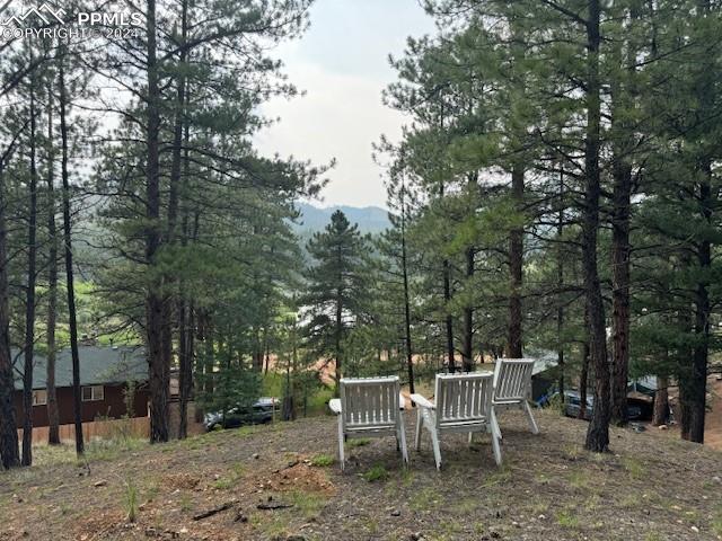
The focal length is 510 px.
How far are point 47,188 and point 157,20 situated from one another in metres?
3.58

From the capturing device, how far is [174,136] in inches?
447

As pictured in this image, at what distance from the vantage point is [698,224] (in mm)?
8125

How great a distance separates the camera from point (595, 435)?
5316 millimetres

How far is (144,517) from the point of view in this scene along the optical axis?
3.78 metres

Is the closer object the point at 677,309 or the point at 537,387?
the point at 677,309

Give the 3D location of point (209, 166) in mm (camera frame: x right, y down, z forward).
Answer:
(-2787, -1917, 9438)

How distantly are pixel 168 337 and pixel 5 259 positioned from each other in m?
3.80

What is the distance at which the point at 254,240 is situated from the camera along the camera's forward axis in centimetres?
1499

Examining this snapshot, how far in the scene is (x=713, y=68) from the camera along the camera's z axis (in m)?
7.43

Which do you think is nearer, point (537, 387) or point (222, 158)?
point (222, 158)

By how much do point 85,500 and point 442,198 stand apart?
6.01m

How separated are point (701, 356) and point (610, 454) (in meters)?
5.54

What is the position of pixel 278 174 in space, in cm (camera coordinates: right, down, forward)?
(-151, -176, 936)

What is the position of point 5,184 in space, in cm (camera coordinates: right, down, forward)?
(-614, -149, 887)

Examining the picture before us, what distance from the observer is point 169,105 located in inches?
341

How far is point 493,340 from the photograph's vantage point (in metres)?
13.8

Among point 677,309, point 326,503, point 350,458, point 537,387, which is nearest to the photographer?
point 326,503

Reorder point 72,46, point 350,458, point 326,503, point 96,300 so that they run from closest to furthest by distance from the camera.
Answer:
point 326,503 → point 350,458 → point 72,46 → point 96,300

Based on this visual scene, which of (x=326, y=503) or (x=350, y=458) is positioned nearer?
(x=326, y=503)

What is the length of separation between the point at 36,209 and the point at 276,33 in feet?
17.8

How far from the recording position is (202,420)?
66.3 feet

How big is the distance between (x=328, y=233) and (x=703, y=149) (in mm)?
13835
